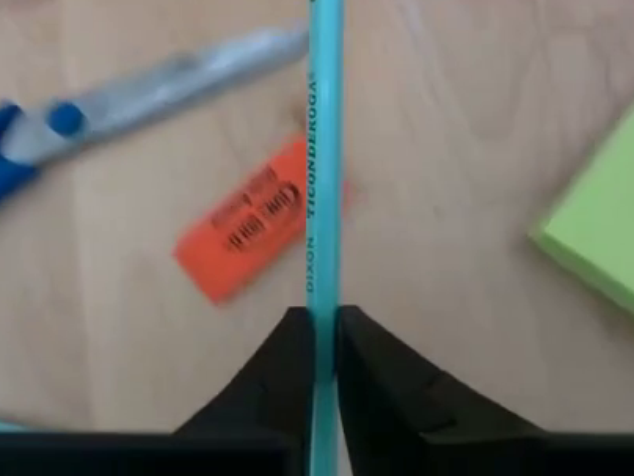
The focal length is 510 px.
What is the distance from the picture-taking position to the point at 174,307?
0.460 ft

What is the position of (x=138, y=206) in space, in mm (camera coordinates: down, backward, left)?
(-9, -144, 52)

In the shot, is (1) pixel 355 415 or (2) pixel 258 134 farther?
(2) pixel 258 134

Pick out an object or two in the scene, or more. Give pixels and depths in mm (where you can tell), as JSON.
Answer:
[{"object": "orange eraser", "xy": [248, 241], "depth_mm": 135}, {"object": "thin teal pencil", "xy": [319, 128]}]

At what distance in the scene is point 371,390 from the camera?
0.250ft

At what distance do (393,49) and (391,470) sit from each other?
0.367ft

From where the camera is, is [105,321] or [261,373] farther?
[105,321]

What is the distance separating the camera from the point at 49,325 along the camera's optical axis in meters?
0.14

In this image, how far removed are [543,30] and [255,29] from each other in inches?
3.08

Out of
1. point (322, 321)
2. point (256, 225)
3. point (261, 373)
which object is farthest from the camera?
point (256, 225)

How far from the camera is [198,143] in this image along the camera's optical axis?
145mm

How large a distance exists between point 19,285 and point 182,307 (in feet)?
0.17

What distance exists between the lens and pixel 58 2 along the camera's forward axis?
154mm

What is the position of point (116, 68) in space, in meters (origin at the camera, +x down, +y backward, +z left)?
(-0.051, -0.150, 0.061)

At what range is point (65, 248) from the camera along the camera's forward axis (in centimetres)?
14.5

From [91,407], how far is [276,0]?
0.422 ft

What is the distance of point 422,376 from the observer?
75mm

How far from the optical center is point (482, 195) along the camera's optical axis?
137 millimetres
